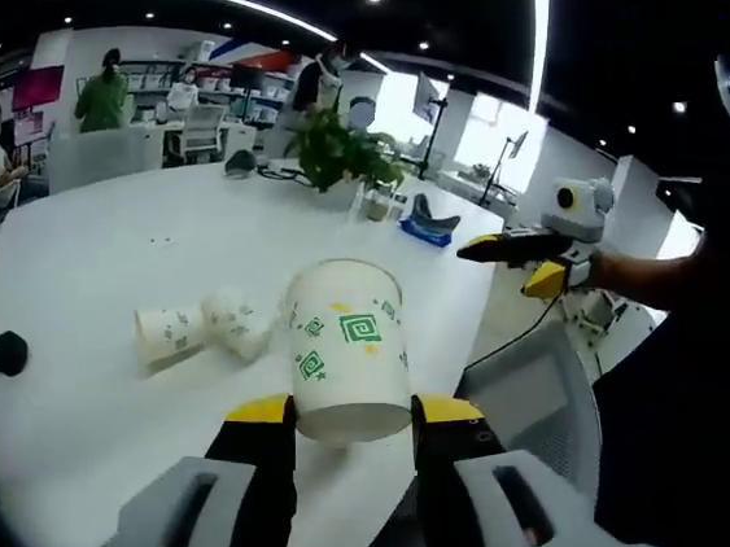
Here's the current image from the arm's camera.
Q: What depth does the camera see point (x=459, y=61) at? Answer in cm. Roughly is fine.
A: 368
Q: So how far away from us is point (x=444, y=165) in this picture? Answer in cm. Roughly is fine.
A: 513
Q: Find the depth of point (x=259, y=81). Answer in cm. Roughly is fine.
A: 309
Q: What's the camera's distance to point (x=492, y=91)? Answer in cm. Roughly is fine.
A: 431
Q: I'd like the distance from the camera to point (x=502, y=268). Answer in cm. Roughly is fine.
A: 329
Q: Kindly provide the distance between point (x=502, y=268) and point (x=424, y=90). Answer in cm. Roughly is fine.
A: 244
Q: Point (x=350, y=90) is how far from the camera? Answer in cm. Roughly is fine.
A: 546
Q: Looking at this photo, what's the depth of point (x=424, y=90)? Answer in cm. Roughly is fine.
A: 178
